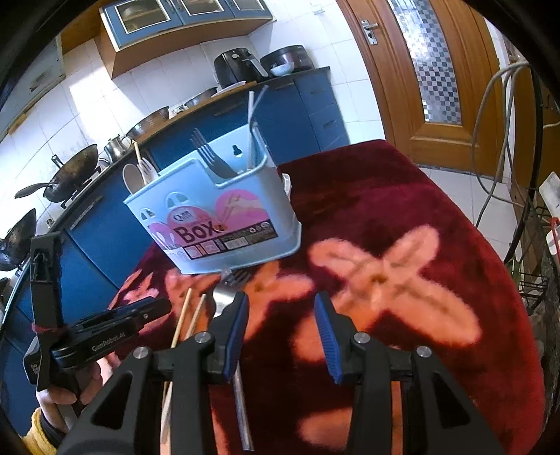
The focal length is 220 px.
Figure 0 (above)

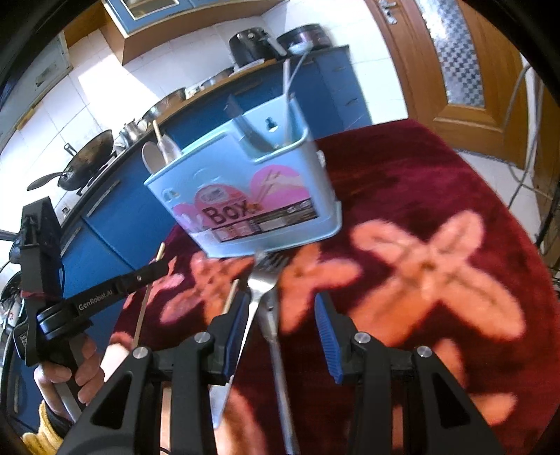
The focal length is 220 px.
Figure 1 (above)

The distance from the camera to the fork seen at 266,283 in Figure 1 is 195 mm.
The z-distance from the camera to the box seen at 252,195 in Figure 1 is 197 mm.
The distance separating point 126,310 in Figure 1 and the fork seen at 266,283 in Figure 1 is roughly 280 mm.
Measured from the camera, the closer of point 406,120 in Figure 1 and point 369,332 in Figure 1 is point 369,332 in Figure 1.
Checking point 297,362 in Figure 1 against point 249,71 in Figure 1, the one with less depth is point 297,362 in Figure 1.
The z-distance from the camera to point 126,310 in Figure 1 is 288 mm.
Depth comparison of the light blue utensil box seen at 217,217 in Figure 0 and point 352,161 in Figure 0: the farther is point 352,161 in Figure 0.
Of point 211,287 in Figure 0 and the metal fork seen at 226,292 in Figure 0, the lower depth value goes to the metal fork seen at 226,292 in Figure 0.
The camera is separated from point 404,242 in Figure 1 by 171 mm.
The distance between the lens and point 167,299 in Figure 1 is 263 mm.
